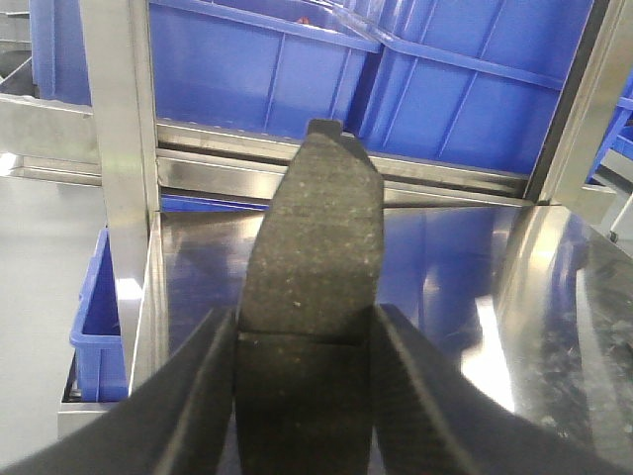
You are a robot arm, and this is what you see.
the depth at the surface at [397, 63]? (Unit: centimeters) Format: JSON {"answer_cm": 70.5}
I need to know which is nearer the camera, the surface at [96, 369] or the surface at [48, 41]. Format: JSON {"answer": "surface at [48, 41]"}
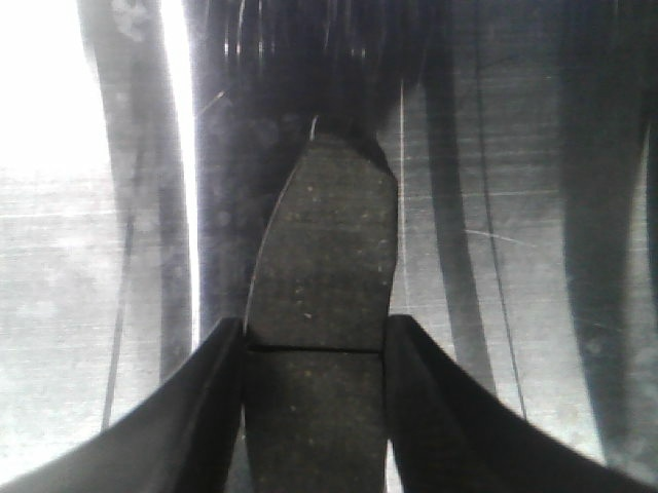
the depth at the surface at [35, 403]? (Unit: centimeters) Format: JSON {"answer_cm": 14.7}
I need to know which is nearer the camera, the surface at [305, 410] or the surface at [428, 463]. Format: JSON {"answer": "surface at [428, 463]"}
